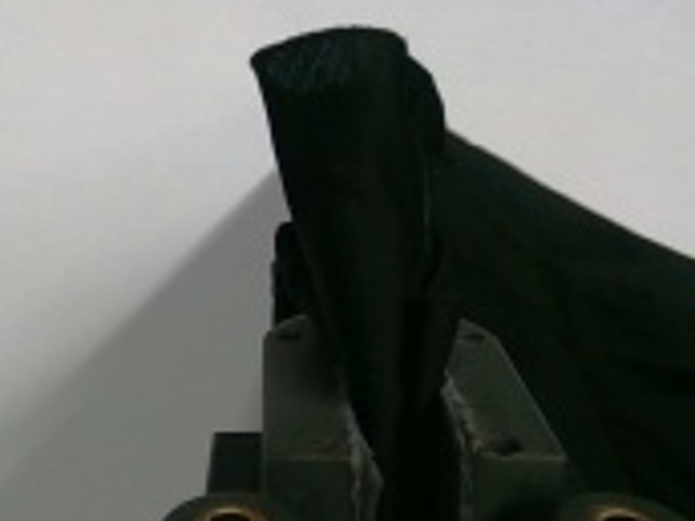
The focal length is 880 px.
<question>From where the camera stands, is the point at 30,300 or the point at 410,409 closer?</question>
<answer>The point at 410,409 is in front.</answer>
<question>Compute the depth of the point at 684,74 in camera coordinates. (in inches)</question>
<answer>Somewhere near 13.6 inches.</answer>
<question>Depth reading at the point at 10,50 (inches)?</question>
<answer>That's 9.8 inches.</answer>
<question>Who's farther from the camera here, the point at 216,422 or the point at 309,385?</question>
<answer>The point at 216,422 is farther.</answer>
